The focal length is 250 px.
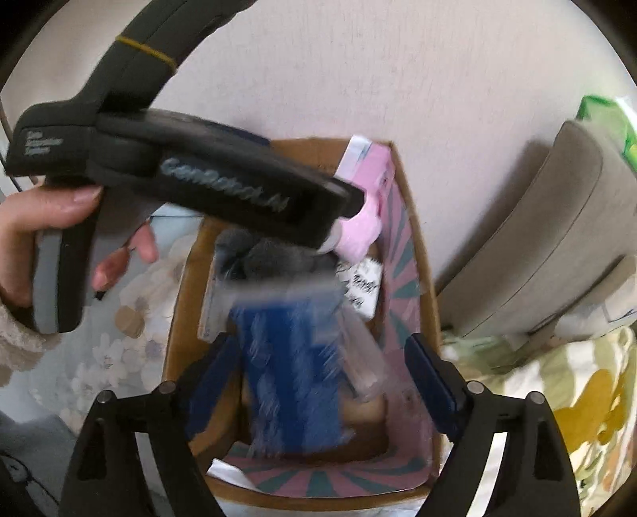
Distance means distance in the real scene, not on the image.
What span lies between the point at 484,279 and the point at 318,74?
354 mm

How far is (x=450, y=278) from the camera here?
1.510 ft

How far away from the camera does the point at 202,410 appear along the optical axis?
69 mm

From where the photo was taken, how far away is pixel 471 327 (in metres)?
0.36

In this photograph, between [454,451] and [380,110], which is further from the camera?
[380,110]

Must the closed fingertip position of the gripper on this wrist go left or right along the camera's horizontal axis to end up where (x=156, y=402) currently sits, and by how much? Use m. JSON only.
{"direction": "left", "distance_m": 0.054}

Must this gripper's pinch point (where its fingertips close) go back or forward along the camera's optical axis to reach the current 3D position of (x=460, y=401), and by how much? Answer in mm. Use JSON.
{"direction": "back", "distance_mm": 66}

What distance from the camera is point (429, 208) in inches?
13.31

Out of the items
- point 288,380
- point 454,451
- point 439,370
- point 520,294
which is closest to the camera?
point 454,451

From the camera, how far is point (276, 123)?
0.25 meters

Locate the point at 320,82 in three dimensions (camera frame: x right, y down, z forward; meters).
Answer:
(0.003, -0.199, 0.205)

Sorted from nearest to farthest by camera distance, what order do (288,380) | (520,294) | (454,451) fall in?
(454,451) → (288,380) → (520,294)

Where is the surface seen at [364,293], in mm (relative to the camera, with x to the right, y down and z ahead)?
(41, 22, 216)

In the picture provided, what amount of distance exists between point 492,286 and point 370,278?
220 mm

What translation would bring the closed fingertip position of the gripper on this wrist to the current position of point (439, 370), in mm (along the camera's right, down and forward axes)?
(45, 2, -50)

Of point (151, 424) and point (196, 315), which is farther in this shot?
point (196, 315)

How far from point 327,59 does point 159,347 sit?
1.193 ft

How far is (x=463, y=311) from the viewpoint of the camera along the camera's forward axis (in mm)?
370

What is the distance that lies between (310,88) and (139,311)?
0.34m

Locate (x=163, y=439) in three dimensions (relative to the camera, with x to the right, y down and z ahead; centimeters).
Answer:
(-4.3, 4.7, 4.5)

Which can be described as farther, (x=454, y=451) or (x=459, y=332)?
(x=459, y=332)

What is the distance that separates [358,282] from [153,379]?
0.814 ft

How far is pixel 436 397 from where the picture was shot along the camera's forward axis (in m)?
0.07

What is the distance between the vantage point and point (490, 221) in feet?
1.08

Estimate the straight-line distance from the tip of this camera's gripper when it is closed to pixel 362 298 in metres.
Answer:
0.09

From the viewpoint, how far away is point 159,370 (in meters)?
0.21

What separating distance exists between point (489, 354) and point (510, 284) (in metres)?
0.20
